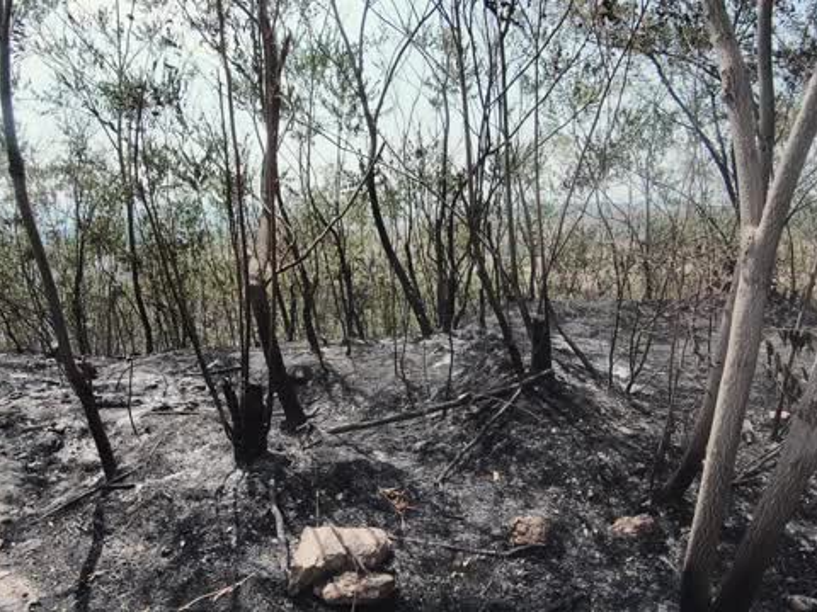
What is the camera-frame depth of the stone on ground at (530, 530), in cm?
328.1
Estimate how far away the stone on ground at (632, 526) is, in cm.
331.6
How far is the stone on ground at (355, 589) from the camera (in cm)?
291.4
